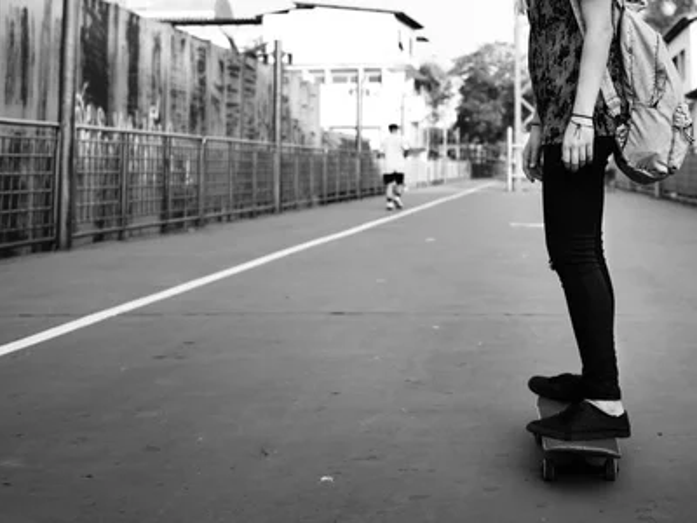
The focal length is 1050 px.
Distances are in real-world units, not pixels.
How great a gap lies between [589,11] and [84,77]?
34.8ft

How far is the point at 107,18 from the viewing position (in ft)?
43.9

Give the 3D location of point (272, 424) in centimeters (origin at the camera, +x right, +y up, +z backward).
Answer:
(-27, -58, -375)

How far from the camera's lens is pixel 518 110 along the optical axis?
4315 centimetres

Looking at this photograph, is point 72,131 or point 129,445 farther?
point 72,131

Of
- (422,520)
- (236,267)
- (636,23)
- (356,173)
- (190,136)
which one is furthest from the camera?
(356,173)

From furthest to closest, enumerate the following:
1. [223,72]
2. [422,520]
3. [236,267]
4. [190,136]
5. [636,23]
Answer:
[223,72], [190,136], [236,267], [636,23], [422,520]

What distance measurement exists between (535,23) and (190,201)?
41.5 feet

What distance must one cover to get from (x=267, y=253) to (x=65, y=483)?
8153 millimetres

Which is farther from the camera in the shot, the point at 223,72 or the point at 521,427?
the point at 223,72

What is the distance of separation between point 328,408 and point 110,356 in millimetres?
1541

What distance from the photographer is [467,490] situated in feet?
9.78

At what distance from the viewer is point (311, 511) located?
110 inches

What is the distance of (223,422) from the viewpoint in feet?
12.4

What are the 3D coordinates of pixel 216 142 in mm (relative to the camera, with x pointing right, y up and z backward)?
(-2107, 1912, -16780)

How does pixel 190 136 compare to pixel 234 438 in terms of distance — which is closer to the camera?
pixel 234 438

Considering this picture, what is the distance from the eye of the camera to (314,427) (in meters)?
3.70

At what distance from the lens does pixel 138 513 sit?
2.76 metres

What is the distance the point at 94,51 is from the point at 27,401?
973 cm

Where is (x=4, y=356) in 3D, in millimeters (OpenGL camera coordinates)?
(-1679, -464, -5068)

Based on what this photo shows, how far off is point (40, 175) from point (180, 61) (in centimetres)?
555

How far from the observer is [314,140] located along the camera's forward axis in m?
28.1

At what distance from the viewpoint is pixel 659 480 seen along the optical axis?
3096 mm
